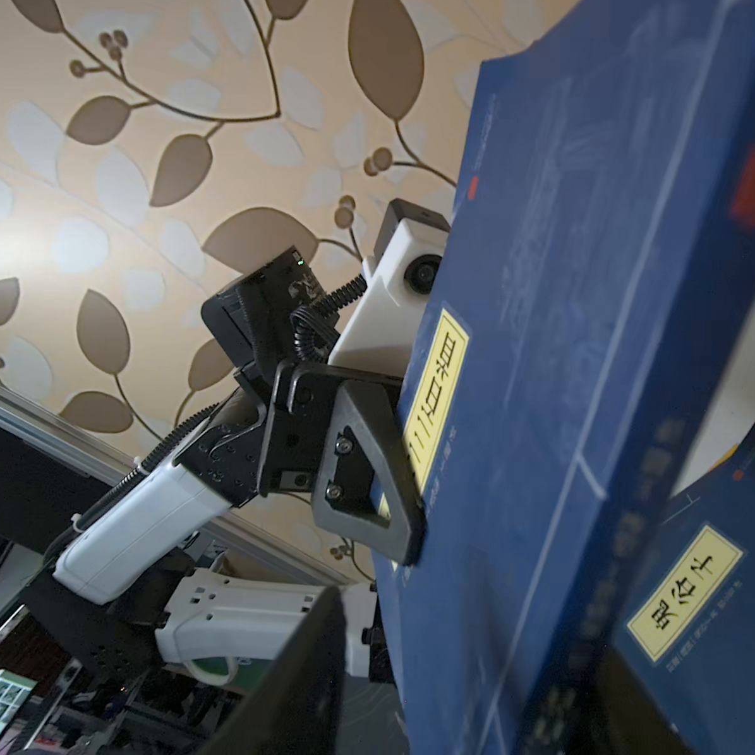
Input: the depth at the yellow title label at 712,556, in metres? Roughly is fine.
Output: 0.29 metres
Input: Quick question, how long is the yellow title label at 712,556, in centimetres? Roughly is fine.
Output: 9 centimetres
